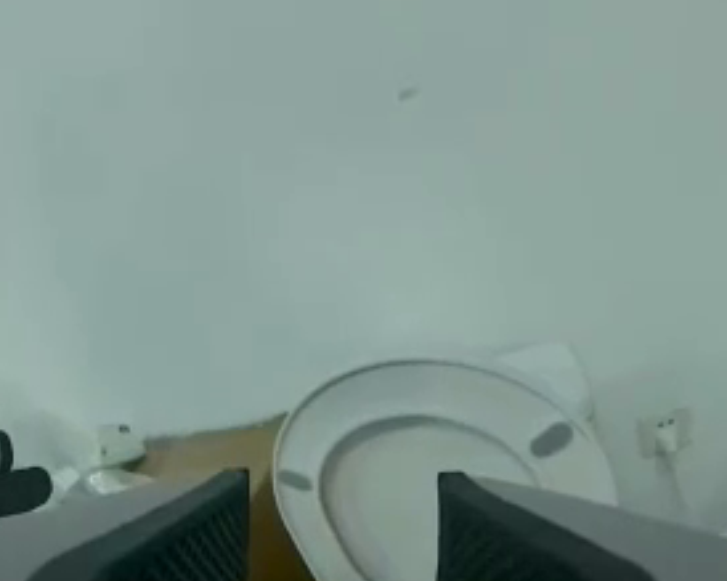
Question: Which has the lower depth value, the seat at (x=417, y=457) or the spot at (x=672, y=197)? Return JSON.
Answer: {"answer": "seat at (x=417, y=457)"}

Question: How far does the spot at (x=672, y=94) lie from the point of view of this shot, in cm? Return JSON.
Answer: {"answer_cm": 39.8}

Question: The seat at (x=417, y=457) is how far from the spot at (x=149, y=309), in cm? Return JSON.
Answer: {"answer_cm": 57.9}

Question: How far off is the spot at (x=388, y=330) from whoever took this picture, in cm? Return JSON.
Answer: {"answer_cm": 59.9}

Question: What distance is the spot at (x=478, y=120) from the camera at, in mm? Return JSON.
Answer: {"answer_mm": 469}

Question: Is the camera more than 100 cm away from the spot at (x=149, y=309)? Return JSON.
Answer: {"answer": false}

